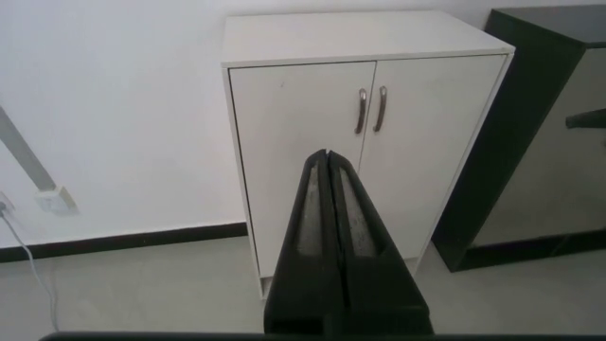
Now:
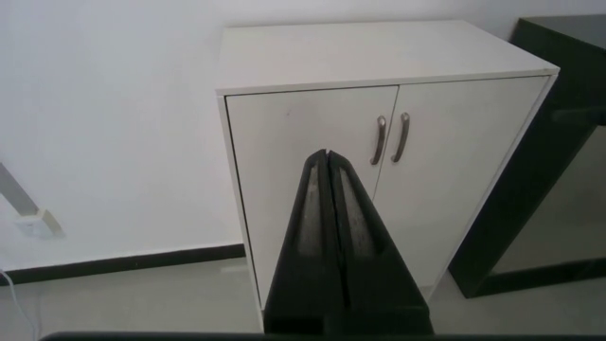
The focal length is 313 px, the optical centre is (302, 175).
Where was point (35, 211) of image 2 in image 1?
[53, 187]
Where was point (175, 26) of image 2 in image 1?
[184, 15]
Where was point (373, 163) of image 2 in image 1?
[357, 132]
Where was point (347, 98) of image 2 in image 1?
[332, 72]
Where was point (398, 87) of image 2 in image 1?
[375, 63]
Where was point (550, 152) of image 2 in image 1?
[518, 128]
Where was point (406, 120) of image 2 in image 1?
[384, 93]
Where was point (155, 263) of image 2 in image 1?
[162, 240]
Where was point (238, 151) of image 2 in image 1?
[240, 118]
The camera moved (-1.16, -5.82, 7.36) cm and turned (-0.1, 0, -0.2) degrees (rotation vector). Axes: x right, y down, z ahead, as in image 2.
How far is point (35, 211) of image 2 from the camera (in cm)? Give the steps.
In image 1: (53, 187)
Lens distortion: small
Corrected for the turn = (53, 187) rotated by (0.1, 0, 0.2) degrees = (53, 186)
Disparity in y = 186 - 211 = -25 px
Pixels from centre = 186 - 175 = 11 px
Depth = (focal length * move down - pixels from centre * move ahead) / disparity = (313 * (-5.82) - 11 * 7.36) / (-25) = (-1821.66 - 80.96) / (-25) = -1902.62 / (-25) = 76.1 cm
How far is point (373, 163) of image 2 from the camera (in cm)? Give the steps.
In image 1: (357, 132)
Lens distortion: small
Corrected for the turn = (357, 132) rotated by (0.1, 0, 0.2) degrees = (357, 132)
Disparity in y = 132 - 163 = -31 px
Pixels from centre = 132 - 175 = -43 px
Depth = (focal length * move down - pixels from centre * move ahead) / disparity = (313 * (-5.82) - (-43) * 7.36) / (-31) = (-1821.66 - (-316.48)) / (-31) = -1505.18 / (-31) = 48.6 cm
